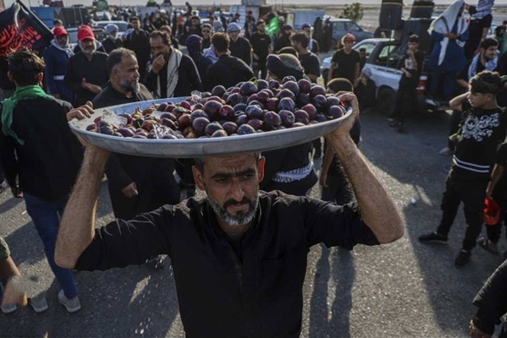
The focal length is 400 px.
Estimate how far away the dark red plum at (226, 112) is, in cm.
152.4
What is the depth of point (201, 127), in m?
1.41
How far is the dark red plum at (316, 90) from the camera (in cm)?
169.9
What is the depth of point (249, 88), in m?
1.72
